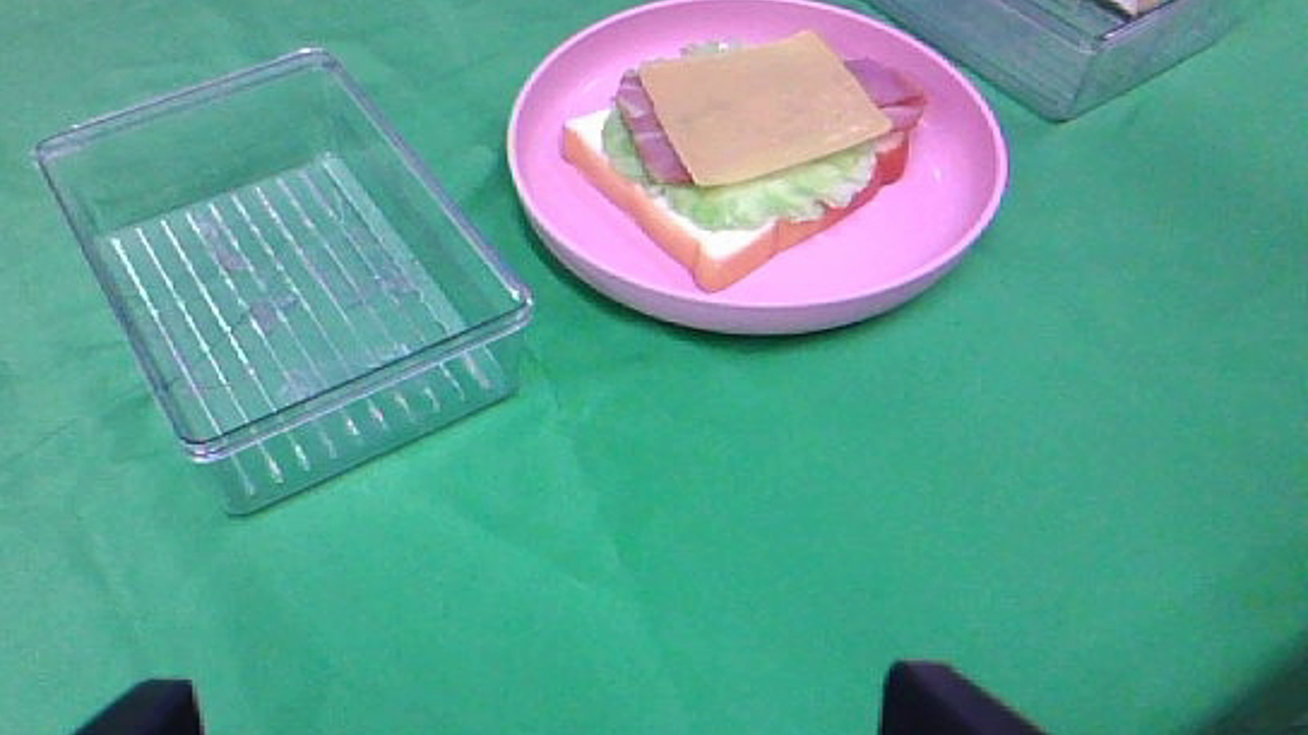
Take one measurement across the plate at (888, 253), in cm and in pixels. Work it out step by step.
Actual span: about 20.6 cm
Edges: (510, 163), (1006, 163)
Span in pixels = 1006 - 510 = 496 px
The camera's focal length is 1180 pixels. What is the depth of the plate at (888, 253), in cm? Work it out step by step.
Distance from the camera = focal length * actual span / span in pixels = 1180 * 20.6 / 496 = 49.0 cm
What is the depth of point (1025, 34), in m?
0.566
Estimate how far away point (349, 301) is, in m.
0.497
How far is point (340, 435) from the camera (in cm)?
42.3
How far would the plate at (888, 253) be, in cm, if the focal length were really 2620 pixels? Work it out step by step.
Distance from the camera = focal length * actual span / span in pixels = 2620 * 20.6 / 496 = 108.8 cm
